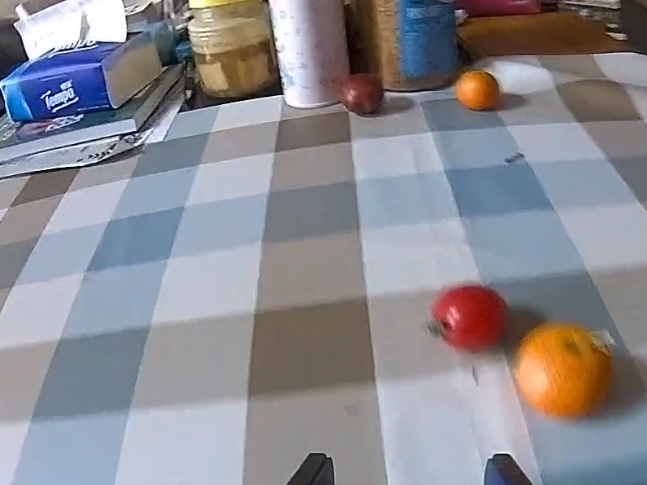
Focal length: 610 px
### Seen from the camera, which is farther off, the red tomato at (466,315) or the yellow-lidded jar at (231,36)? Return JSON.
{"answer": "yellow-lidded jar"}

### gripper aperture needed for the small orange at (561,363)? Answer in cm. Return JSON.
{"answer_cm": 4.2}

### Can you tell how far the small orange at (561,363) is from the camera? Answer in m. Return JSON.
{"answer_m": 0.246}

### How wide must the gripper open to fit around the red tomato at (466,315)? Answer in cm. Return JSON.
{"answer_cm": 3.5}

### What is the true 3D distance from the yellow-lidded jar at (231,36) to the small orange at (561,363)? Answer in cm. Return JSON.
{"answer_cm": 46.0}

